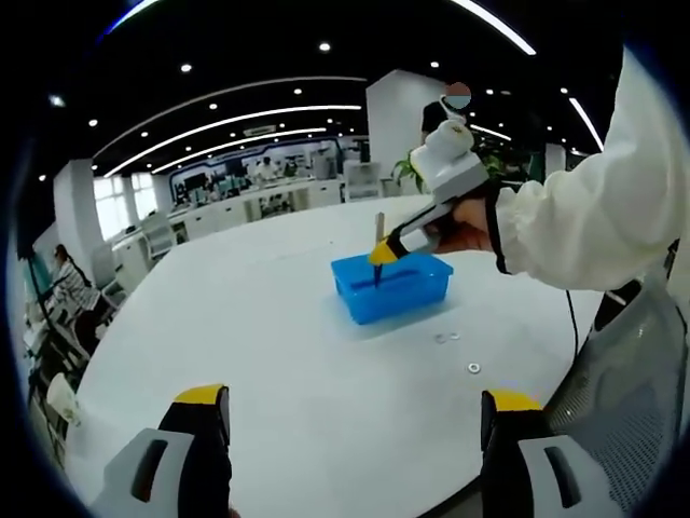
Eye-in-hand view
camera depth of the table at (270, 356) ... 27 centimeters
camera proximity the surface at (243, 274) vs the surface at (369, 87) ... the surface at (243, 274)
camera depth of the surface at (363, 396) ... 21 centimeters
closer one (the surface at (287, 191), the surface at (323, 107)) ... the surface at (287, 191)
